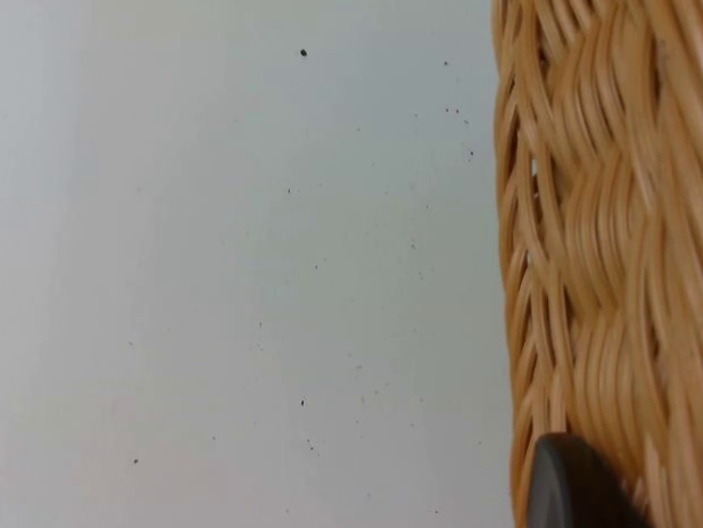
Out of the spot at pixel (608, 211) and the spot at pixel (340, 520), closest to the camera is the spot at pixel (608, 211).
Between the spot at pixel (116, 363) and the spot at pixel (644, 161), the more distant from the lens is the spot at pixel (116, 363).
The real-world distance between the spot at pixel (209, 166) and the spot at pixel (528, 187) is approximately 131 mm.
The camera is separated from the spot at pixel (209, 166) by 238 mm.
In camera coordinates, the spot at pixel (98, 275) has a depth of 218 mm.
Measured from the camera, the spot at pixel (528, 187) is 138 mm away.
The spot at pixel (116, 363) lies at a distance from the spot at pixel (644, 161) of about 168 mm.
